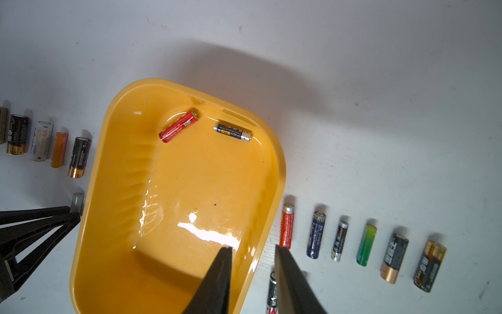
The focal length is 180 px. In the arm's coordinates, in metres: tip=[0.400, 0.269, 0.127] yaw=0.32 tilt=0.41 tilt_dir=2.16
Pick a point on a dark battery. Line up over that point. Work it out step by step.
Dark battery: pixel (434, 251)
Spot straight below the gripper: (261, 198)
Gap right in the image ≈ 0.181 m
Gap up in the image ≈ -0.046 m
Image right, in the arm's axes = (cos(yaw), sin(yaw)) = (cos(0.32), sin(0.32)) = (0.949, 0.315)
Image up, in the arm's axes = (-sin(yaw), cos(yaw)) = (-0.315, 0.949)
Move = gap right × image right + gap up × image up = 0.181 × (0.949, 0.315) + (-0.046) × (-0.315, 0.949) = (0.186, 0.013) m
New position = tip + move = (0.400, 0.269) + (0.186, 0.013) = (0.586, 0.282) m
Distance to move = √(0.186² + 0.013²) = 0.186 m
Lined up already (within 0.02 m)? 0.186 ≥ 0.02, so no
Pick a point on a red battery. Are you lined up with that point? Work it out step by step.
Red battery: pixel (189, 119)
Spot straight below the gripper: (261, 198)
Gap right in the image ≈ -0.081 m
Gap up in the image ≈ 0.080 m
Image right, in the arm's axes = (cos(yaw), sin(yaw)) = (cos(0.32), sin(0.32)) = (0.949, 0.315)
Image up, in the arm's axes = (-sin(yaw), cos(yaw)) = (-0.315, 0.949)
Move = gap right × image right + gap up × image up = -0.081 × (0.949, 0.315) + 0.080 × (-0.315, 0.949) = (-0.102, 0.050) m
New position = tip + move = (0.400, 0.269) + (-0.102, 0.050) = (0.298, 0.319) m
Distance to move = √((-0.102)² + 0.050²) = 0.114 m
Lined up (within 0.02 m)? 0.114 ≥ 0.02, so no
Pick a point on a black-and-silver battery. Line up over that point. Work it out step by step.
Black-and-silver battery: pixel (244, 135)
Spot straight below the gripper: (261, 198)
Gap right in the image ≈ -0.019 m
Gap up in the image ≈ 0.064 m
Image right, in the arm's axes = (cos(yaw), sin(yaw)) = (cos(0.32), sin(0.32)) = (0.949, 0.315)
Image up, in the arm's axes = (-sin(yaw), cos(yaw)) = (-0.315, 0.949)
Move = gap right × image right + gap up × image up = -0.019 × (0.949, 0.315) + 0.064 × (-0.315, 0.949) = (-0.038, 0.055) m
New position = tip + move = (0.400, 0.269) + (-0.038, 0.055) = (0.362, 0.324) m
Distance to move = √((-0.038)² + 0.055²) = 0.067 m
Lined up already (within 0.02 m)? 0.067 ≥ 0.02, so no
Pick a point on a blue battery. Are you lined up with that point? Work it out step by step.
Blue battery: pixel (319, 217)
Spot straight below the gripper: (261, 198)
Gap right in the image ≈ 0.064 m
Gap up in the image ≈ -0.018 m
Image right, in the arm's axes = (cos(yaw), sin(yaw)) = (cos(0.32), sin(0.32)) = (0.949, 0.315)
Image up, in the arm's axes = (-sin(yaw), cos(yaw)) = (-0.315, 0.949)
Move = gap right × image right + gap up × image up = 0.064 × (0.949, 0.315) + (-0.018) × (-0.315, 0.949) = (0.066, 0.003) m
New position = tip + move = (0.400, 0.269) + (0.066, 0.003) = (0.466, 0.272) m
Distance to move = √(0.066² + 0.003²) = 0.066 m
Lined up (within 0.02 m)? 0.066 ≥ 0.02, so no
